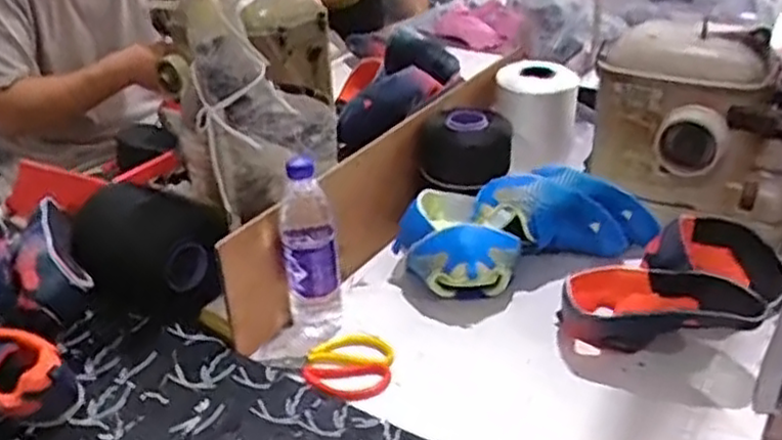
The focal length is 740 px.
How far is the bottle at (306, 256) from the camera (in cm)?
86.8
